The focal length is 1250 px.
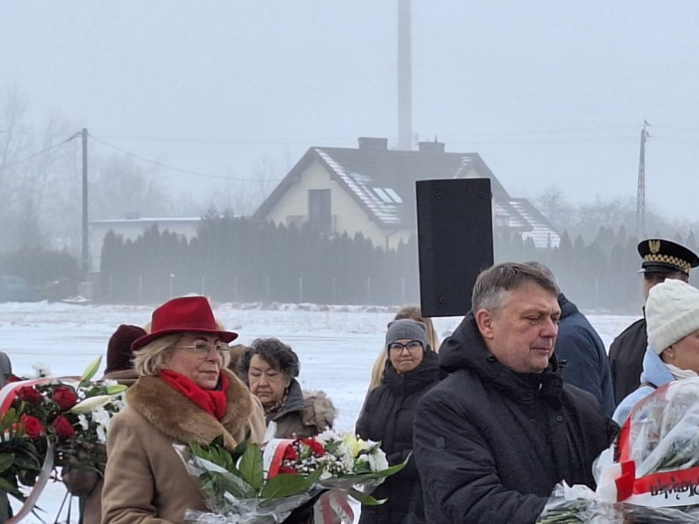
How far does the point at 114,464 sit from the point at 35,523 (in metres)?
6.22

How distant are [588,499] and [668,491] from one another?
21 cm

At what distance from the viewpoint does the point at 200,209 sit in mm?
61291

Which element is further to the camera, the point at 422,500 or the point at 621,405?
the point at 422,500

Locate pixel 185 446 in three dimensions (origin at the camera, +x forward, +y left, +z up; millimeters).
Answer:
(4008, 525, -592)

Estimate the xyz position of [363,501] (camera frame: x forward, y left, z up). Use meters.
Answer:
(4.18, -0.05, -0.80)

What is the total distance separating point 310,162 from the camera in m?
47.0

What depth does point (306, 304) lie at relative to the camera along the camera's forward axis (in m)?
42.4

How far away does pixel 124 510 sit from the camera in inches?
158

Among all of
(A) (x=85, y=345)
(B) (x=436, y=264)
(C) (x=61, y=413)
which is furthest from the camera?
(A) (x=85, y=345)

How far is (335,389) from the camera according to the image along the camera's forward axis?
18.1 metres

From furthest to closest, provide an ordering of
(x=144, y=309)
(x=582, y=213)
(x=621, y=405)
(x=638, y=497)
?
(x=582, y=213) → (x=144, y=309) → (x=621, y=405) → (x=638, y=497)

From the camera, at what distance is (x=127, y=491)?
4.02m

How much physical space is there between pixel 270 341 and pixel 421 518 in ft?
3.67

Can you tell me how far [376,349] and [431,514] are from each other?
22.6m

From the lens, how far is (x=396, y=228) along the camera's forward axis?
145 feet

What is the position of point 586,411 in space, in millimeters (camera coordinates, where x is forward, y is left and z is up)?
(3696, -696, -439)

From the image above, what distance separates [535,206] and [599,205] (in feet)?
10.1

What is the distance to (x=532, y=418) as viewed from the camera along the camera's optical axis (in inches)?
141

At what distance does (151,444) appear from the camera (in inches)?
161

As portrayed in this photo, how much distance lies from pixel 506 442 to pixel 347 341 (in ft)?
80.7

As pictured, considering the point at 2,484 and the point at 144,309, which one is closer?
the point at 2,484

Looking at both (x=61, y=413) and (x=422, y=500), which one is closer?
(x=61, y=413)
